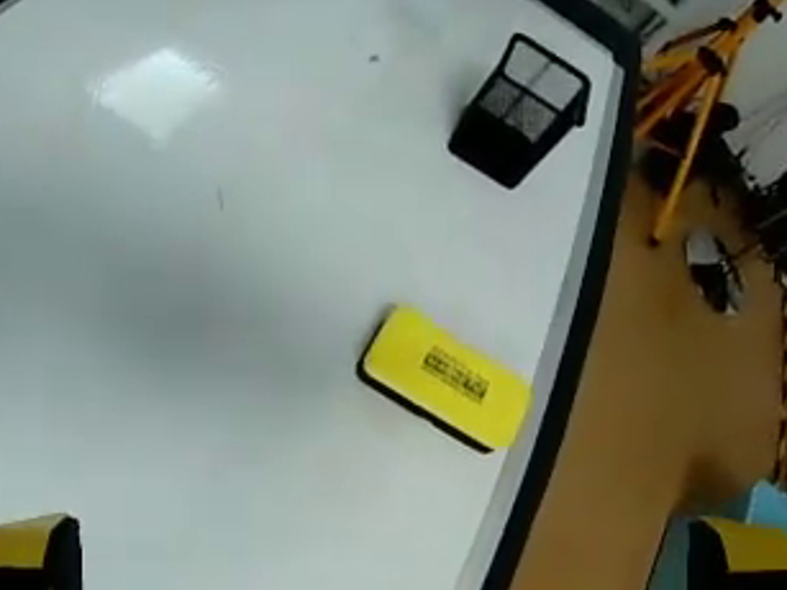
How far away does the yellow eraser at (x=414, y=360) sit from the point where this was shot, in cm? 32.9 cm
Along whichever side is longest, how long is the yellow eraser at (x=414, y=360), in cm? 11.1 cm
